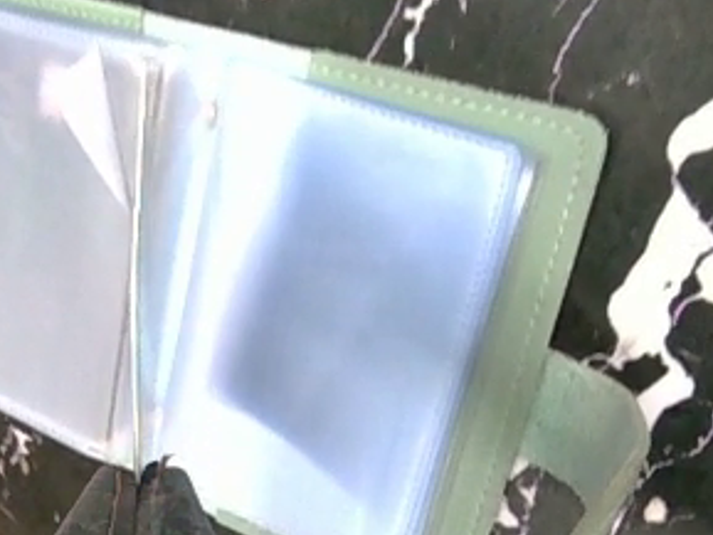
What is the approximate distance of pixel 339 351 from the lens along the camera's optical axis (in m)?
0.21

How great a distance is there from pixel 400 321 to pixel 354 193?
1.03 inches

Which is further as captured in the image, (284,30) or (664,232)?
(284,30)

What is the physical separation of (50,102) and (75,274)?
1.58 inches

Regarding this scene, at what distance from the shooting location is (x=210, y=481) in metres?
0.23

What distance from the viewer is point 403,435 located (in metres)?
0.21

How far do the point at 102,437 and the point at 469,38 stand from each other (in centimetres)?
12.5

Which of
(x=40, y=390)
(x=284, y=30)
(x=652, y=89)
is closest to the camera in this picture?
(x=652, y=89)

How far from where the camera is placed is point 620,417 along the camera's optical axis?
0.20 m

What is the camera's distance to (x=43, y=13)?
0.24 metres

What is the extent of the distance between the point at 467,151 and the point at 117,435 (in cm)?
10.8

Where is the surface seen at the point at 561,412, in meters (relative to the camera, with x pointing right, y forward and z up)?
(0.037, 0.202, -0.027)

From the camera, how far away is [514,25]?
198mm

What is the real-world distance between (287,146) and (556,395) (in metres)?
0.07

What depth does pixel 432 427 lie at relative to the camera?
0.21 m

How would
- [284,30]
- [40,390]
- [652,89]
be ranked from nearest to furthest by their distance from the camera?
[652,89]
[284,30]
[40,390]

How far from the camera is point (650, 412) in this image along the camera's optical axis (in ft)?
0.64

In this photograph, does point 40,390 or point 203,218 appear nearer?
point 203,218

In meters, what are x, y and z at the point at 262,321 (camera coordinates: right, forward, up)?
(-0.020, 0.222, -0.011)

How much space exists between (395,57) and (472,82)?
1.6 cm

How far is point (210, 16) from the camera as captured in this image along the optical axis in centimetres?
22.5

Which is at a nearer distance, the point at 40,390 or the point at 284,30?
the point at 284,30

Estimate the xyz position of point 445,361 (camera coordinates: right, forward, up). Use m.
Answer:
(0.016, 0.205, -0.018)
